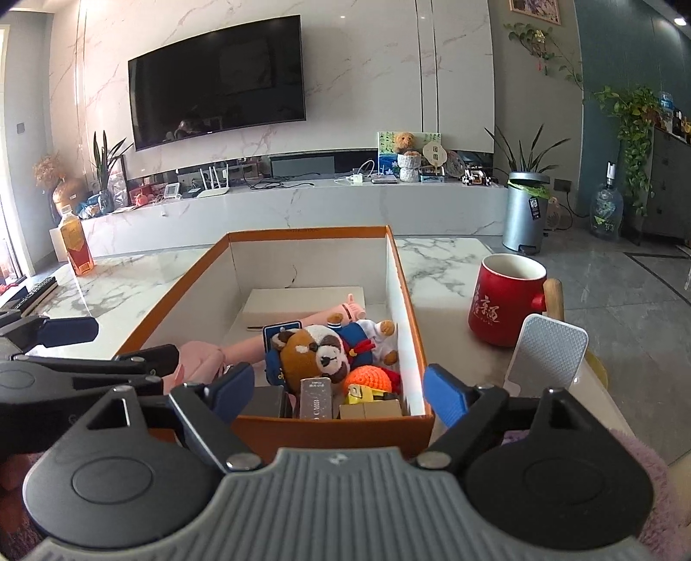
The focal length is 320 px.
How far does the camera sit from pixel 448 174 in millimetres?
1701

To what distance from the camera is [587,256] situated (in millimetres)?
1405

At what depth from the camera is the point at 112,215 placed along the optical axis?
1.570 meters

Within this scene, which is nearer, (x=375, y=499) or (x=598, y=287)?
(x=375, y=499)

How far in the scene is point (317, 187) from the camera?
1.604 metres

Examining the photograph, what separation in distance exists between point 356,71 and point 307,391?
69.52 inches

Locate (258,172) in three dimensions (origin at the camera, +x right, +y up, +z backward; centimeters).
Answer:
(-48.7, 70.3, -177.2)

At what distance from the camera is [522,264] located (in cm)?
35.2

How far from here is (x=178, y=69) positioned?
130.4cm

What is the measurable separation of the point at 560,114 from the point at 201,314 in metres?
2.172

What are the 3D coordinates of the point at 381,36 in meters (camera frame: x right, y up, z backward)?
(0.226, 1.393, -1.334)

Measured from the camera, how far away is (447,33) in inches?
50.85

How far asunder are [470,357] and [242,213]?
1549 millimetres

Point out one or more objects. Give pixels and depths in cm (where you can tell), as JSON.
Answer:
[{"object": "wide dark television", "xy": [218, 82], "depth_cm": 137.7}, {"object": "grey metal bin", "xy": [525, 214], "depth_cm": 139.5}, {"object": "glossy grey tiled floor", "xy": [613, 294], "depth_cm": 108.0}, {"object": "grey cabinet", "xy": [672, 186]}, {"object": "teal wall", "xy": [613, 52]}, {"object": "white router", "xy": [213, 192], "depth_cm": 162.9}]

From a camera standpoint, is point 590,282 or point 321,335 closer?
point 321,335

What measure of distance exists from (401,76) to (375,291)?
1.598 metres

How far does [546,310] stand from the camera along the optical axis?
311 millimetres

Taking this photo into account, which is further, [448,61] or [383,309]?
[448,61]
